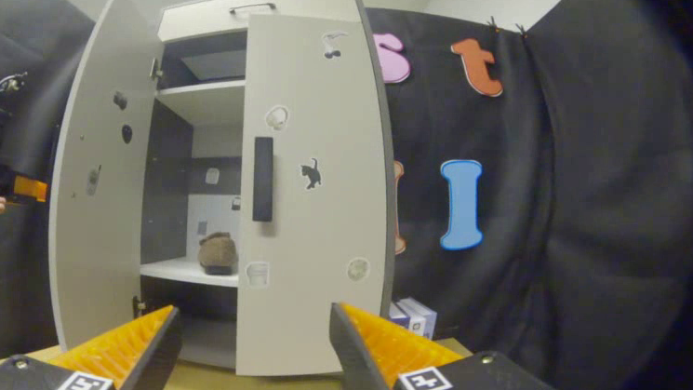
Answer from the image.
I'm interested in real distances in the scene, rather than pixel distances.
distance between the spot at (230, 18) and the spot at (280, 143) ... 46.3 cm.
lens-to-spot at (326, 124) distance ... 49.8 cm.
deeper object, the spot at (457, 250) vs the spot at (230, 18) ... The spot at (457, 250).
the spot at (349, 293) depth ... 48.5 cm.
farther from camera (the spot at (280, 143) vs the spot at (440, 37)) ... The spot at (440, 37).
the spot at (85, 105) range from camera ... 30.4 cm.
